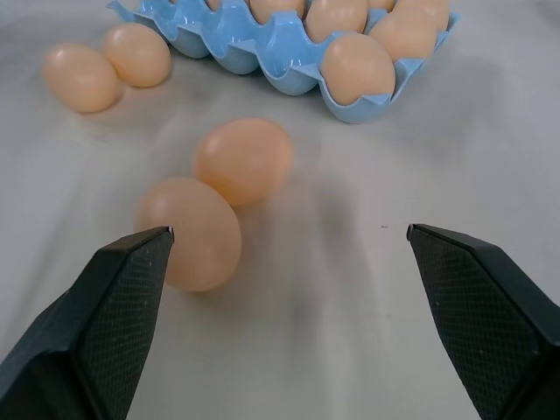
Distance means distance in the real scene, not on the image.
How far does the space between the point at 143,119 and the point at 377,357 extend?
199mm

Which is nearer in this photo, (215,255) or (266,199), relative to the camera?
(215,255)

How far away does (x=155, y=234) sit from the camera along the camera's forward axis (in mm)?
94

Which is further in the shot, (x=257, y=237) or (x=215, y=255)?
(x=257, y=237)

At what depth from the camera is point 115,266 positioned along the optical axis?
0.229 feet

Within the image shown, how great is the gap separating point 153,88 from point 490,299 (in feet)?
0.82

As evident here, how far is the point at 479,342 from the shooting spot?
0.227ft

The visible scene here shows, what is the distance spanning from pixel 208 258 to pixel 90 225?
3.17 inches

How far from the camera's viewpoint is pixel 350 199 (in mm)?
179

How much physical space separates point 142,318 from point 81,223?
11.8 centimetres

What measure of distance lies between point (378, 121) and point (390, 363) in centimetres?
15.4

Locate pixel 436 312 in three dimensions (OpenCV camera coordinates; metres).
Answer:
(0.041, 0.026, 0.087)

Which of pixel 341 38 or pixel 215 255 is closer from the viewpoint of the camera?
pixel 215 255

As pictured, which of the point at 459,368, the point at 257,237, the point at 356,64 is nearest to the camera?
the point at 459,368

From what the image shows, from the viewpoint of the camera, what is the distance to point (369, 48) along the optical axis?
205mm

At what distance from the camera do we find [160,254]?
0.305 ft

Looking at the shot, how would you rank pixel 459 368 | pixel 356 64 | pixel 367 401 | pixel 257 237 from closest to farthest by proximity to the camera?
pixel 459 368
pixel 367 401
pixel 257 237
pixel 356 64

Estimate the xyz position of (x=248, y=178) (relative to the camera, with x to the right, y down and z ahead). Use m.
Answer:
(-0.012, -0.015, 0.161)

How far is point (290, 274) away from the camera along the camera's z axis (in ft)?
0.50

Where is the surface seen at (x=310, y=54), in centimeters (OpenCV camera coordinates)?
(2.6, -11.0, 24.5)

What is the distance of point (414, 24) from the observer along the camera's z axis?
229mm

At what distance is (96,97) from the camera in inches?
8.63

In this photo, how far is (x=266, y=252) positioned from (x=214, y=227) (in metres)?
0.04
